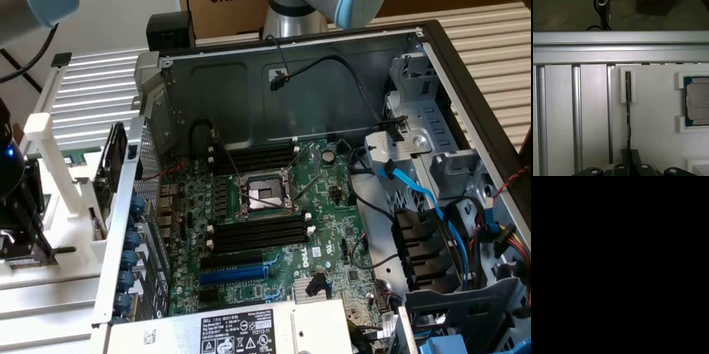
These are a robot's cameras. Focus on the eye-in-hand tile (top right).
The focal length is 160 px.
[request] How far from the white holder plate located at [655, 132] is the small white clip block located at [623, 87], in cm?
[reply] Approximately 6.1 centimetres.
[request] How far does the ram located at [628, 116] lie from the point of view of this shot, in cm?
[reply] The depth is 17.3 centimetres.
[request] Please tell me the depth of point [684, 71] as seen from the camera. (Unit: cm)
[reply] Close to 18.0 centimetres.
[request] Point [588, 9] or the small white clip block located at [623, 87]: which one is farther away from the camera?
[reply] Looks like point [588, 9].
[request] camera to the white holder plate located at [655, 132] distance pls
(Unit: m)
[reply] Depth: 0.176 metres.
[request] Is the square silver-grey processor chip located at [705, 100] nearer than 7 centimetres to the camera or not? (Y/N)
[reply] N
